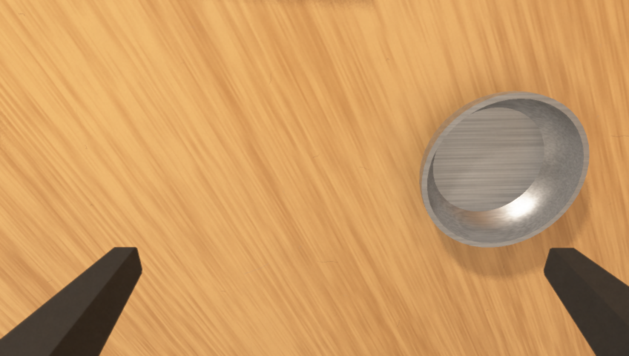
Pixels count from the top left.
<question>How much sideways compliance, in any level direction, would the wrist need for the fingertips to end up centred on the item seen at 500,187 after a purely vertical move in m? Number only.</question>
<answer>0.08</answer>
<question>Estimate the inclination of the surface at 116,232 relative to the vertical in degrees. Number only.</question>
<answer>90</answer>
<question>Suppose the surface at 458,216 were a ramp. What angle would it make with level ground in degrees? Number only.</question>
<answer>49</answer>
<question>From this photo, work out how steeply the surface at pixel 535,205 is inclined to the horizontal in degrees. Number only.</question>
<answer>60</answer>
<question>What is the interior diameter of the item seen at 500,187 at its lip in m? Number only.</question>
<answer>0.07</answer>
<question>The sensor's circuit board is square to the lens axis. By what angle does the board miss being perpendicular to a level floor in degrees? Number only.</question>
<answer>66</answer>
